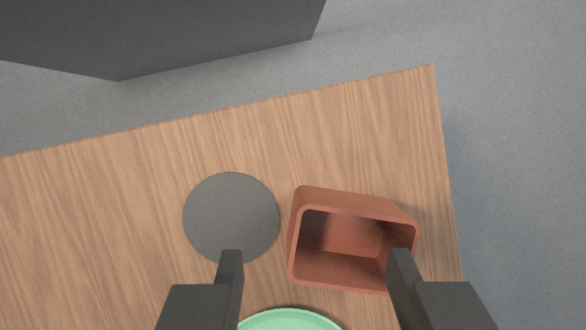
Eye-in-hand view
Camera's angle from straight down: 9°
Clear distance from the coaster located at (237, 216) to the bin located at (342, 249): 1.0 centimetres
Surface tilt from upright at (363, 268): 0°
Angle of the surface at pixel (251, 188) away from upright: 90°
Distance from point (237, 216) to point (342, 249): 11.2 centimetres
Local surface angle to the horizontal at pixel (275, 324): 0°
